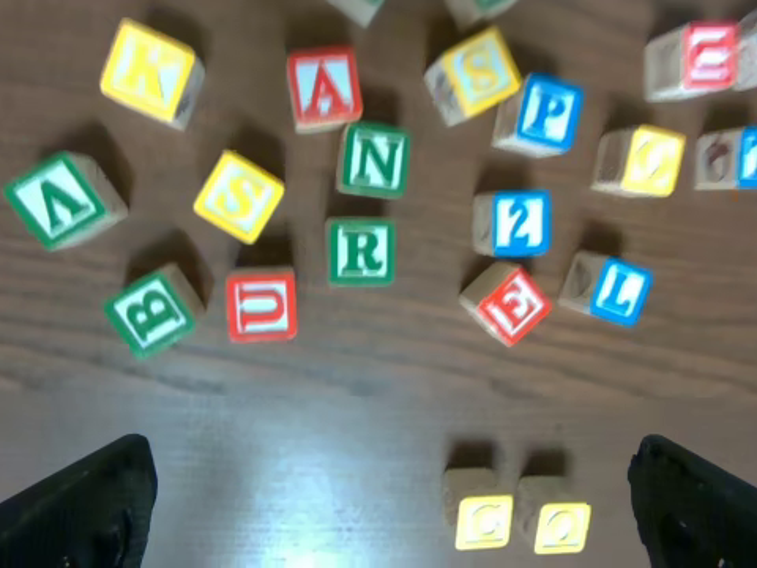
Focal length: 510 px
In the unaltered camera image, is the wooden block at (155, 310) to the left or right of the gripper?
left
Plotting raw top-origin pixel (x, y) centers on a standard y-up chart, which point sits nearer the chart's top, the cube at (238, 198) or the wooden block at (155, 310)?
the wooden block
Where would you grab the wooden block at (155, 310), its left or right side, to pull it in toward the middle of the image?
right
